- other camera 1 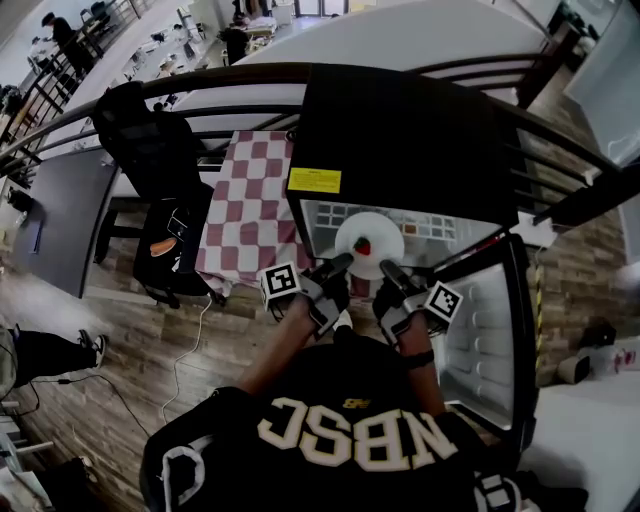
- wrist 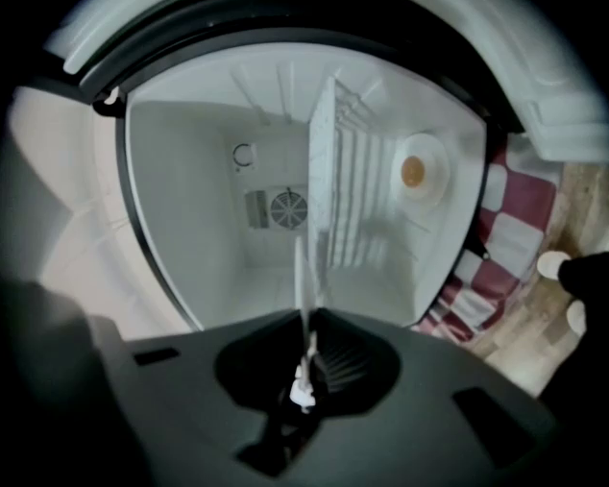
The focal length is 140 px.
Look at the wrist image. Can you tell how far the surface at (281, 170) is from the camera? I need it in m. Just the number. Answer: 0.27
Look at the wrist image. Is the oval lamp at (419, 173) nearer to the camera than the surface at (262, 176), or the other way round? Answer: oval lamp at (419, 173)
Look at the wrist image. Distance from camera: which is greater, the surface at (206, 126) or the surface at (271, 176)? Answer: surface at (271, 176)
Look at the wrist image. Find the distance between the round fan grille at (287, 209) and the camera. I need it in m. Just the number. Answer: 0.31
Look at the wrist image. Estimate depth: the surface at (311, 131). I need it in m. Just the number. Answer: 0.21
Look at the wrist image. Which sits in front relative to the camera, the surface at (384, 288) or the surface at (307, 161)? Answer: surface at (307, 161)
